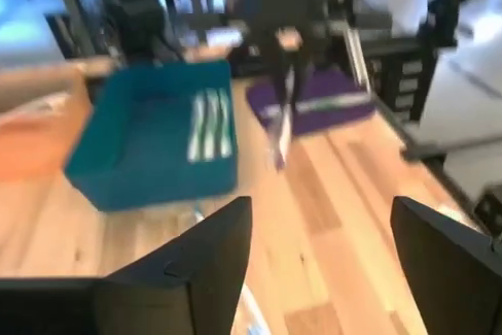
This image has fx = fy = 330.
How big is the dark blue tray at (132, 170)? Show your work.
Actual size: about 19.4 cm
Edge pixels: (79, 142), (233, 129)
Size in pixels = sqrt((233 - 79)^2 + (142 - 129)^2) = 155 px
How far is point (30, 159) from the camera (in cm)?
42.9
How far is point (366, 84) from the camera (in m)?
0.60
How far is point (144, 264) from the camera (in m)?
0.06
